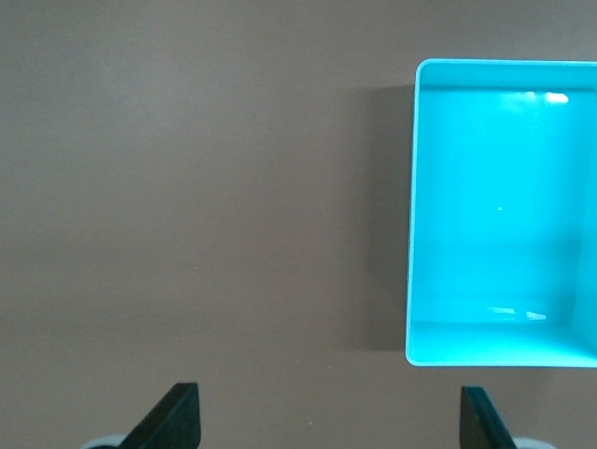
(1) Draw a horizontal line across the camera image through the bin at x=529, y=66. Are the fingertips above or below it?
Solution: Below
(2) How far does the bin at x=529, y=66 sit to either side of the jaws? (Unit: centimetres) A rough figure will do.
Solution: Right 18 cm
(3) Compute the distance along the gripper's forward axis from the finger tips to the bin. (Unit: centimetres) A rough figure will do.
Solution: 30 cm
